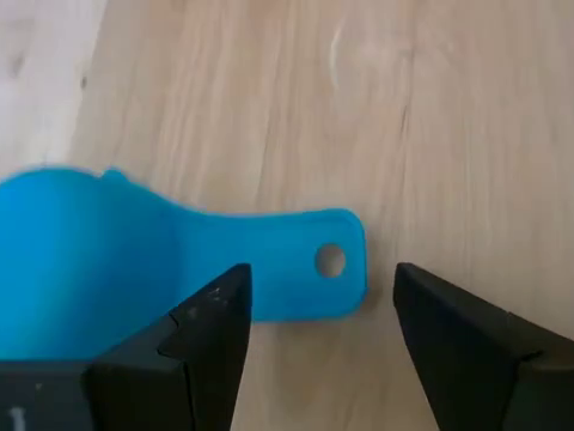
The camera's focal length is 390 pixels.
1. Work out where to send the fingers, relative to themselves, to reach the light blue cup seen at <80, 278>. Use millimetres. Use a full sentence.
To touch the light blue cup seen at <80, 278>, the robot must shift its gripper 68 mm to the left, 2 mm up and 0 mm back.
